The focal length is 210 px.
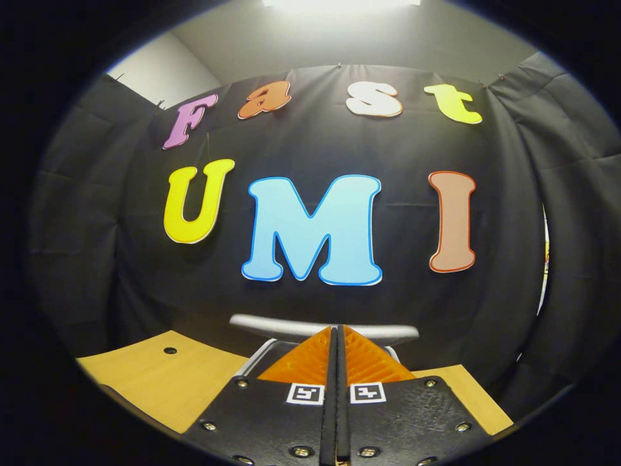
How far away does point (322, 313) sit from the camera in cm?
47.0

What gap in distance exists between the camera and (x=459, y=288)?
0.421 meters

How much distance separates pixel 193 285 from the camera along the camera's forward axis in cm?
56.2

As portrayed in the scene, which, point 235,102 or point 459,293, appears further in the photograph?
point 235,102

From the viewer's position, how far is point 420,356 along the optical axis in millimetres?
437

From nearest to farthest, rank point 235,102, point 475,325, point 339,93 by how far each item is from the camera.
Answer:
1. point 475,325
2. point 339,93
3. point 235,102

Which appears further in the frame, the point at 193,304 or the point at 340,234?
the point at 193,304

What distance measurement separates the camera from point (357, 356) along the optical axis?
0.093 meters

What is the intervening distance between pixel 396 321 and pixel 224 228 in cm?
54.2

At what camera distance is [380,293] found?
448 millimetres

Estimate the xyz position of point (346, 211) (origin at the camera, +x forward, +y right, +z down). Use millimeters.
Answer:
(463, 82, -55)

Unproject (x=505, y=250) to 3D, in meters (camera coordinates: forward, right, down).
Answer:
(0.379, 0.544, 0.052)

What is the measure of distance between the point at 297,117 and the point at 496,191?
65.3cm

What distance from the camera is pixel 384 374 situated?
0.071 metres

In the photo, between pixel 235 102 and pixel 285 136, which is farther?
pixel 235 102

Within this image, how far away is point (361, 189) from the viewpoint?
0.466 m

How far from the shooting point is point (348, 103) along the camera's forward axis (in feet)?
1.703

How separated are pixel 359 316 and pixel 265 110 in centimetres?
77.7

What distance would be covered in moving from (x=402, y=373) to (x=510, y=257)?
599 millimetres

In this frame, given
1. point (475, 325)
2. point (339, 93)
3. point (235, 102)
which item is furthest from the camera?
point (235, 102)

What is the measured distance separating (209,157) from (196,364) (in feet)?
2.514

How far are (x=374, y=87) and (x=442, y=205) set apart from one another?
51.7cm

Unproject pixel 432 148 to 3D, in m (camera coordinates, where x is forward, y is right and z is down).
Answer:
(0.446, 0.325, -0.270)
